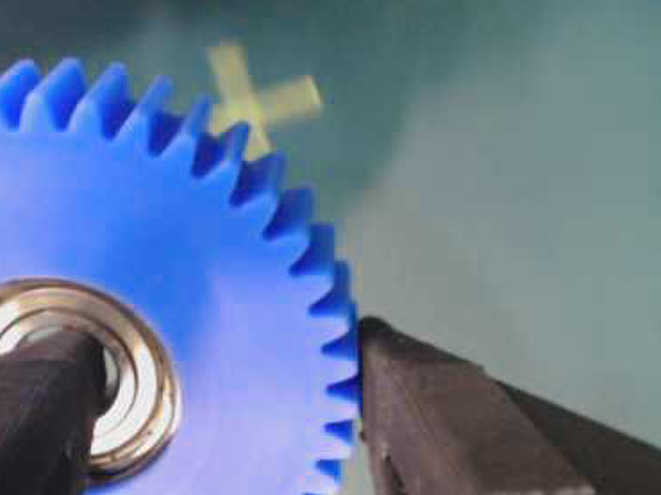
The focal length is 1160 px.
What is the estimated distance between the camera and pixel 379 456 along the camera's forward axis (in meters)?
0.141

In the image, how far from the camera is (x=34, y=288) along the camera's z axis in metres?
0.141

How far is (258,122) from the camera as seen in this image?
0.706 feet

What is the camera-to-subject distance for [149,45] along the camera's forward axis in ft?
0.684

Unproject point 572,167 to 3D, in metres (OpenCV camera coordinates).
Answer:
(0.045, -0.015, 0.220)

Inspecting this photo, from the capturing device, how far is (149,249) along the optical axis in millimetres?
137

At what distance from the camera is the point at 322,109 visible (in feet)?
0.704

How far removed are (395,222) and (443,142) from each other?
1.8 centimetres

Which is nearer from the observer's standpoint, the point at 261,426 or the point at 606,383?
the point at 261,426

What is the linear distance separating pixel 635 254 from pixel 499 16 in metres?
0.055

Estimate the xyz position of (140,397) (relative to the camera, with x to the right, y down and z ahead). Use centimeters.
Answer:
(-2.5, 2.0, 14.9)

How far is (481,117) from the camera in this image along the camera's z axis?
21.6cm

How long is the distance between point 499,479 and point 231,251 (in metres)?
0.053

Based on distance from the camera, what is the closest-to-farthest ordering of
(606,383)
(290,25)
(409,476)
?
1. (409,476)
2. (290,25)
3. (606,383)

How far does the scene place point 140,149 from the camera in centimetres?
13.3

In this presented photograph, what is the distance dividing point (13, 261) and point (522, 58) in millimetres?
108

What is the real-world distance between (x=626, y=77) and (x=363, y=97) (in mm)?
47

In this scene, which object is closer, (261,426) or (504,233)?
(261,426)

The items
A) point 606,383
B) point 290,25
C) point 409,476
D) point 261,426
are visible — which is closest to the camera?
point 409,476

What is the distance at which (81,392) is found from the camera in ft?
0.440

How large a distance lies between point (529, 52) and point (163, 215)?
0.321 feet

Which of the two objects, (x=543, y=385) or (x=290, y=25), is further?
(x=543, y=385)

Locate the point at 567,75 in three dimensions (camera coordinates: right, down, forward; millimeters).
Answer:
(42, -30, 213)
